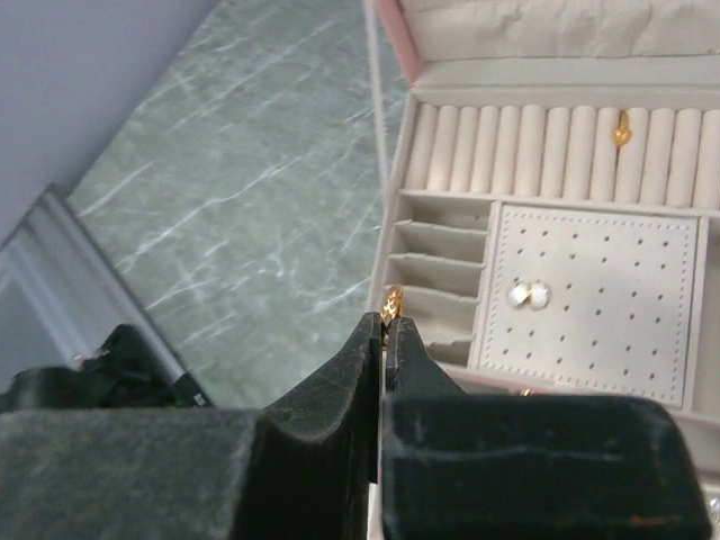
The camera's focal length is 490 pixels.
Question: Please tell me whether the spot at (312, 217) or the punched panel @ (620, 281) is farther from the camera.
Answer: spot at (312, 217)

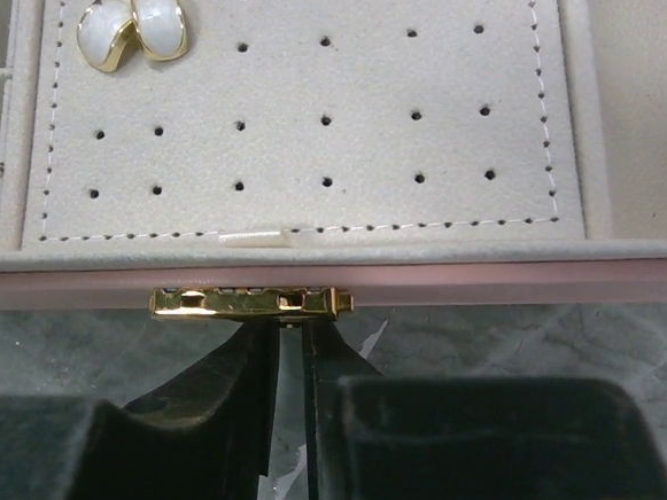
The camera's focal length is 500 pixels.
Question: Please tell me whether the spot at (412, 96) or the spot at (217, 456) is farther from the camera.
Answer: spot at (412, 96)

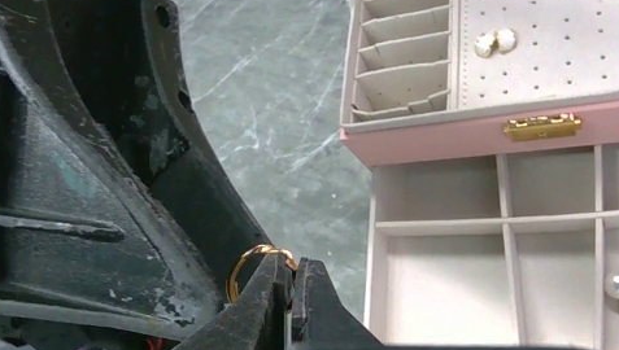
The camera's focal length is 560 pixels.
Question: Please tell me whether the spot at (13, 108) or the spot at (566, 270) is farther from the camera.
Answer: spot at (566, 270)

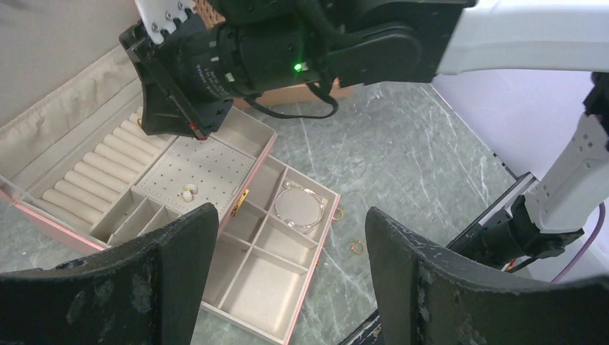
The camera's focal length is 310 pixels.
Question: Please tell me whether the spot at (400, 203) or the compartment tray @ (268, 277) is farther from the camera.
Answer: spot at (400, 203)

